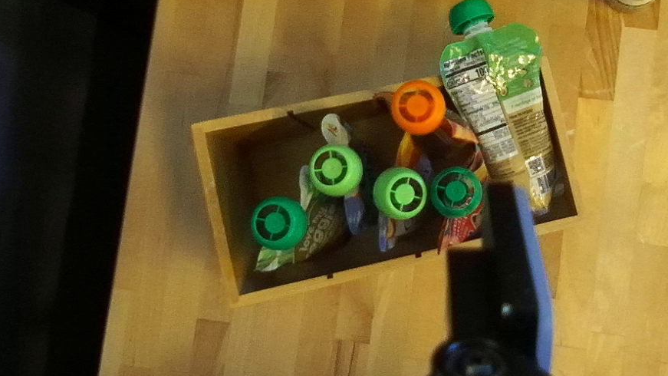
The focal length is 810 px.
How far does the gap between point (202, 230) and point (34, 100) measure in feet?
0.92

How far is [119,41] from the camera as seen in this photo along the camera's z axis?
37.96 inches

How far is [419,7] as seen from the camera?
2.132ft

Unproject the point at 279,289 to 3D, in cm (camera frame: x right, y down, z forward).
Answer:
(-3.8, 7.2, 58.5)

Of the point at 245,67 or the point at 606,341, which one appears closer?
the point at 606,341

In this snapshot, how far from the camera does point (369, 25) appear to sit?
656mm

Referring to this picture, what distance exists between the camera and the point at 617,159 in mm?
616

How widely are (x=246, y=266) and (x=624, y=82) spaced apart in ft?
1.08

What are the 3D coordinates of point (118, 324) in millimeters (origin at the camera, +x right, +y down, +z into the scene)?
(-171, 110, 674)

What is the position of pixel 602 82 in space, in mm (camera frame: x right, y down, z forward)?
(214, -84, 622)

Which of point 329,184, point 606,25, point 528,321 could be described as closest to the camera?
point 528,321

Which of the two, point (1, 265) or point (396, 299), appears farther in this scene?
point (1, 265)

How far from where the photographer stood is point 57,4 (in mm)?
848

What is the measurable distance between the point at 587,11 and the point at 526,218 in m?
0.55

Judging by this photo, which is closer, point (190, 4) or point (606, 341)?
point (606, 341)

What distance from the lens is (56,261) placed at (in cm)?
91.6

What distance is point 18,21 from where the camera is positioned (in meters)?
0.79

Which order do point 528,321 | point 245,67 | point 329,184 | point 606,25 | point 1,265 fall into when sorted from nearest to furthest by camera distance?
1. point 528,321
2. point 329,184
3. point 606,25
4. point 245,67
5. point 1,265

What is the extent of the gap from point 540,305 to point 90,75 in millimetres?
876

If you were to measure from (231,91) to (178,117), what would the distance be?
0.05 m

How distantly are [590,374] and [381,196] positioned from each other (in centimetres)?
21.5

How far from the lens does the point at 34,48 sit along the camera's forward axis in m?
0.82

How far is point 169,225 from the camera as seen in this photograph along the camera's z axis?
0.67m
